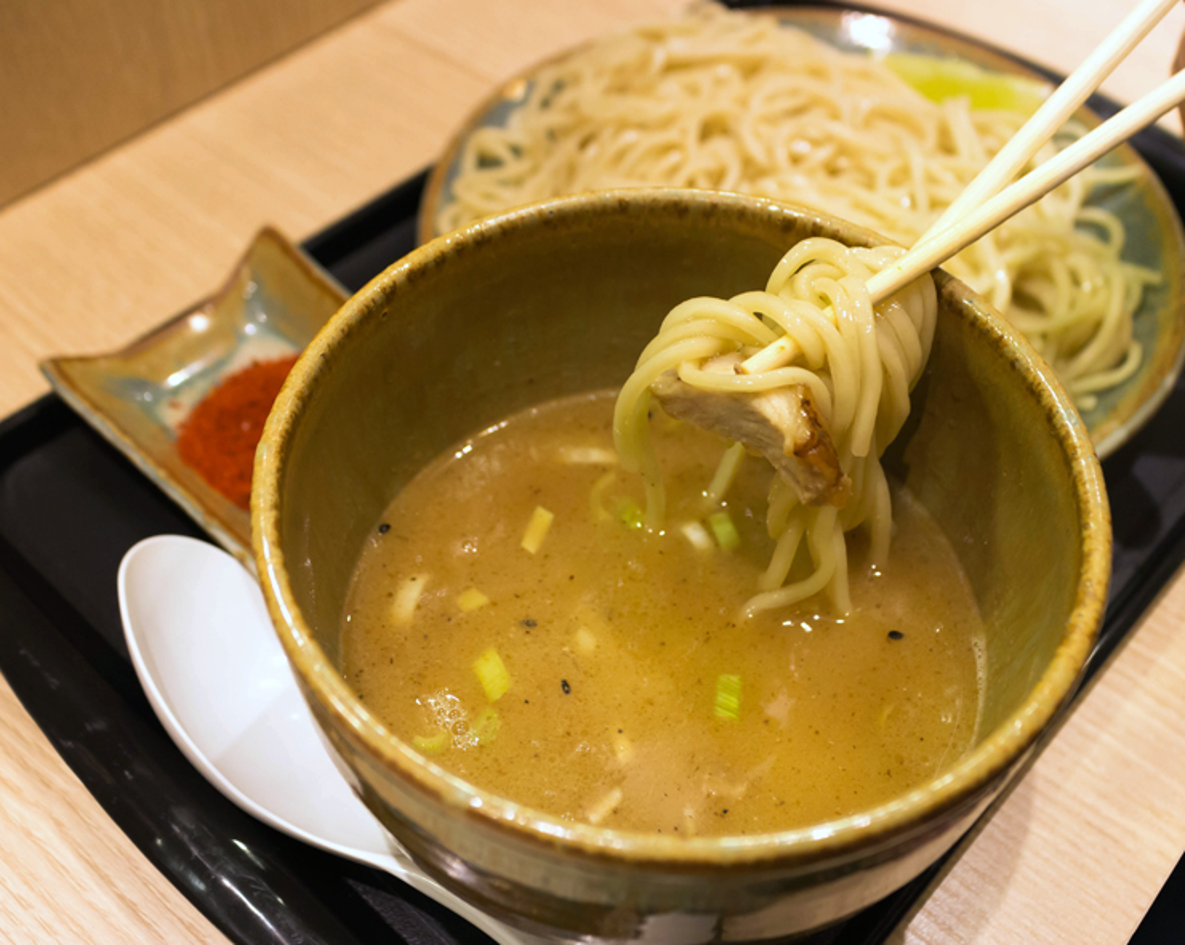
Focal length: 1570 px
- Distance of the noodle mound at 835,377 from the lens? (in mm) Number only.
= 284
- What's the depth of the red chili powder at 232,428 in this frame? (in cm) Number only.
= 36.5
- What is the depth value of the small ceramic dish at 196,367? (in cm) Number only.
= 38.5
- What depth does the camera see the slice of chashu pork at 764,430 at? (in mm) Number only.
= 281
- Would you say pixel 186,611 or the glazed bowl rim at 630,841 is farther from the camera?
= pixel 186,611
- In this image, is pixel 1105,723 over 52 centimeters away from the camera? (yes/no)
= No
